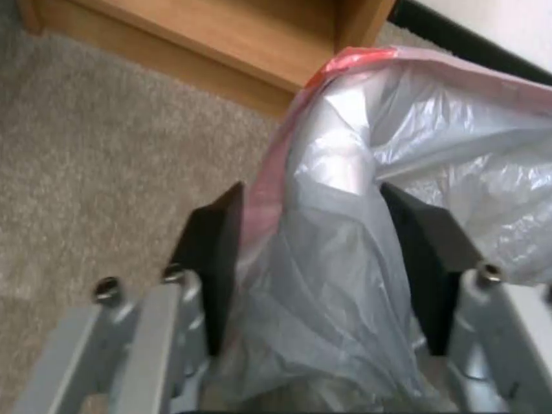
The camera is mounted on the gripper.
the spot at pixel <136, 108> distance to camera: 40 cm
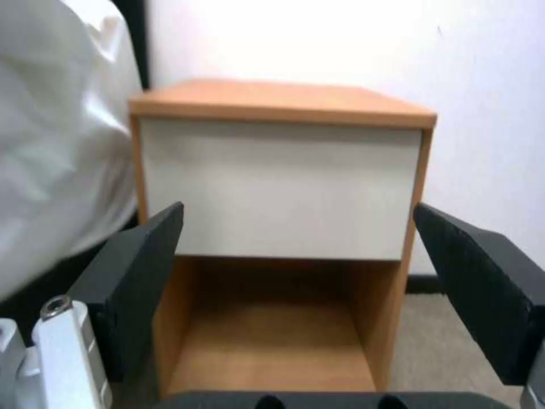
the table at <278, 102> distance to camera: 35 cm
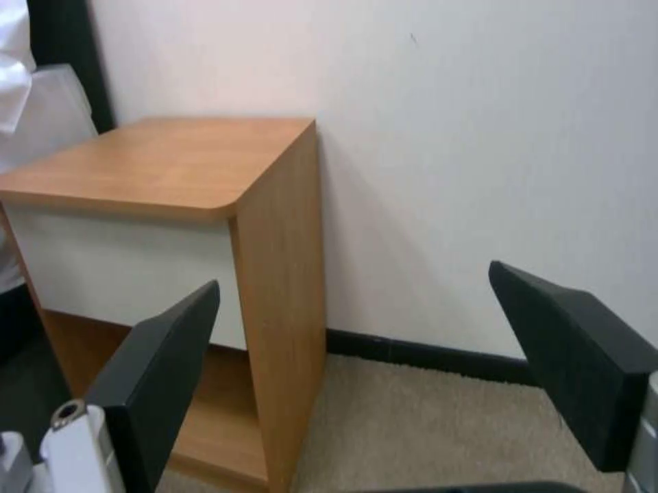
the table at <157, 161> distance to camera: 48 cm
